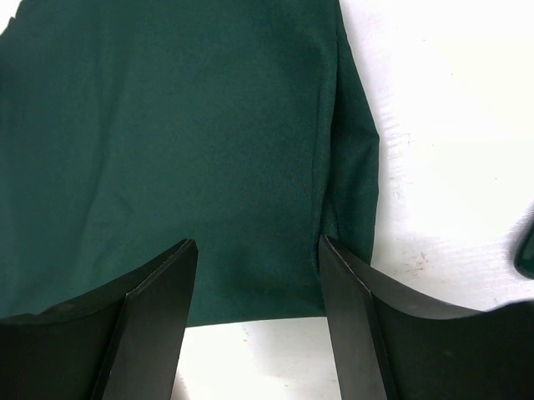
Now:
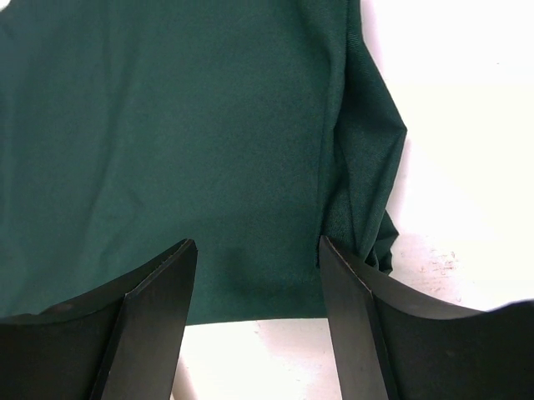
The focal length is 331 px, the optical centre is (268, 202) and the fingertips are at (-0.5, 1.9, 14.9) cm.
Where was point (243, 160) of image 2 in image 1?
[226, 167]
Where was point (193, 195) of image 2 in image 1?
[179, 202]
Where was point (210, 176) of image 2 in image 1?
[196, 183]
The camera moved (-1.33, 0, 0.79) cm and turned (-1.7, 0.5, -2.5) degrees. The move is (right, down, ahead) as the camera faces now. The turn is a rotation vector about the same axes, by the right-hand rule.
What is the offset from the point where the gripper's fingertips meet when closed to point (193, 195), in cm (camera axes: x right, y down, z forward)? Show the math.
Match in image 1: (179, 202)
Lens distortion: small
Corrected for the turn = (179, 202) rotated by (1.7, -0.5, 2.5) degrees = (176, 188)
Shift in x = 176 - 193 = -17 px
Pixels from centre = 176 - 268 = -92 px
Depth = (focal length * move right - pixels from centre * move ahead) / shift = (331 * (-1.33) - (-92) * 0.79) / (-17) = (-440.23 - (-72.68)) / (-17) = -367.55 / (-17) = 21.6 cm
Right of the camera = (x - centre x) * depth / focal length = (193 - 268) * 21.6 / 331 = -4.9 cm
Down from the camera = (y - centre y) * depth / focal length = (195 - 202) * 21.6 / 331 = -0.5 cm
From the fingertips = (right, down, depth) - fingertips = (-4.9, -0.5, 21.6) - (-0.5, 1.9, 14.9) = (-4.4, -2.4, 6.7) cm
Between the fingers? no
